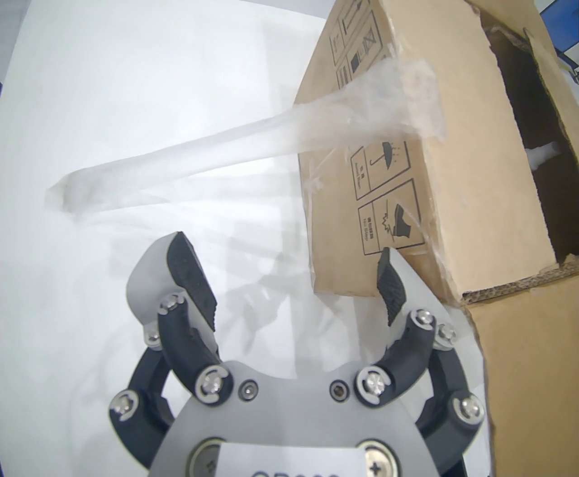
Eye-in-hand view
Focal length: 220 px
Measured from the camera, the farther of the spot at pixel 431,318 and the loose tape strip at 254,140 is the loose tape strip at 254,140.
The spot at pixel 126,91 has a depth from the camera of 22cm.
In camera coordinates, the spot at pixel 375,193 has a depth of 13cm.
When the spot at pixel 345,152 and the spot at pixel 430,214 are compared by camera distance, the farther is the spot at pixel 345,152.
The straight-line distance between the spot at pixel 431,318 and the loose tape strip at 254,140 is 12cm.
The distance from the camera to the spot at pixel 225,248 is 22cm.
